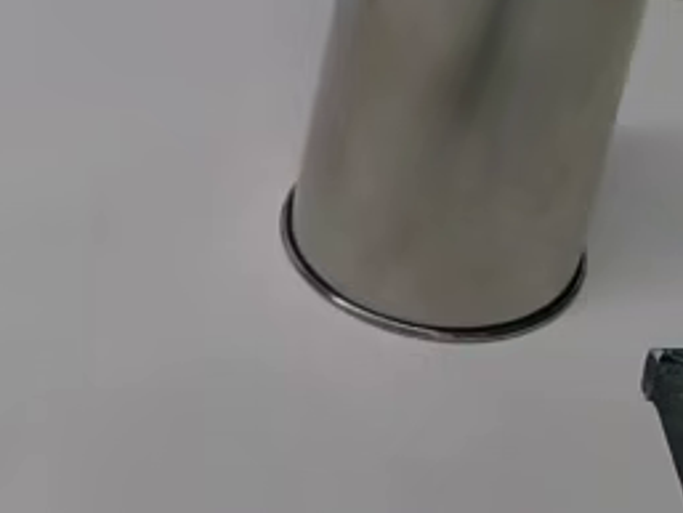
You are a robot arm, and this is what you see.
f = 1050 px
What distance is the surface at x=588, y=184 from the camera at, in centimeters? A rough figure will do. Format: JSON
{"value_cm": 19}
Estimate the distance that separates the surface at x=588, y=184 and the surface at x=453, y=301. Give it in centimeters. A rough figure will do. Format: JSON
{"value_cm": 3}
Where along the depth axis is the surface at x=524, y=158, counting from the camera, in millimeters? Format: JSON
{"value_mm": 175}
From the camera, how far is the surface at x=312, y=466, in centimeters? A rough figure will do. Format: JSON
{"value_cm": 16}
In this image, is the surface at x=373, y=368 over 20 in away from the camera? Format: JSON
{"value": false}
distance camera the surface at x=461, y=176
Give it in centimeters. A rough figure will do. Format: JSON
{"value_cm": 17}
